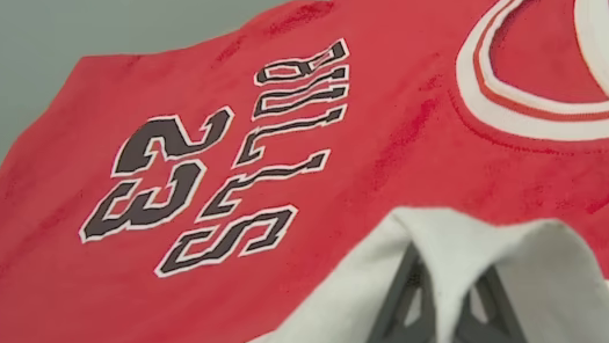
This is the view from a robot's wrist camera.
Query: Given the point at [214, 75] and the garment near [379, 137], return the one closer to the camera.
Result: the garment near [379, 137]
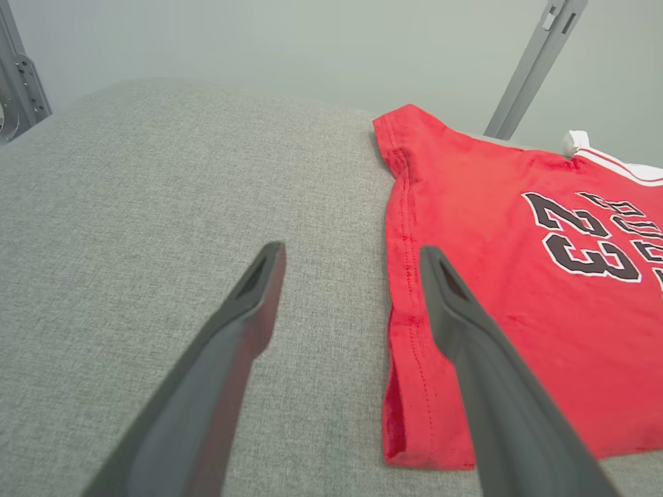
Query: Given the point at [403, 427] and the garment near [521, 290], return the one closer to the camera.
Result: the point at [403, 427]
